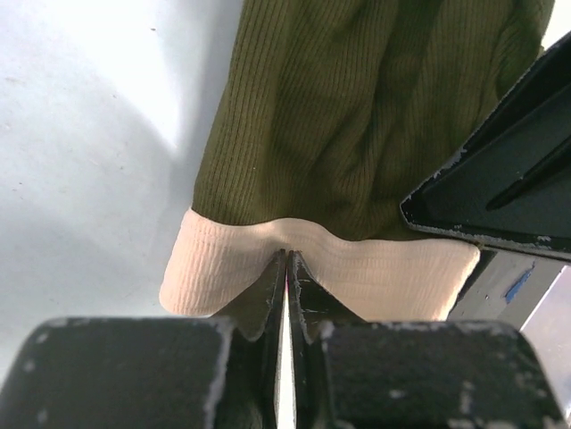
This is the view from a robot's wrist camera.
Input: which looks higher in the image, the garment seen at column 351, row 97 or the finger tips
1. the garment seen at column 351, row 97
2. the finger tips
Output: 1.
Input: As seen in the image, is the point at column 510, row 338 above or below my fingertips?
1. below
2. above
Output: 1.
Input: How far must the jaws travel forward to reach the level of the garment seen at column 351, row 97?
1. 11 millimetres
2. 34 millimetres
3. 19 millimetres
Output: 2.
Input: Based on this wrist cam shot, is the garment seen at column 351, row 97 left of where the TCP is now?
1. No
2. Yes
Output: 1.
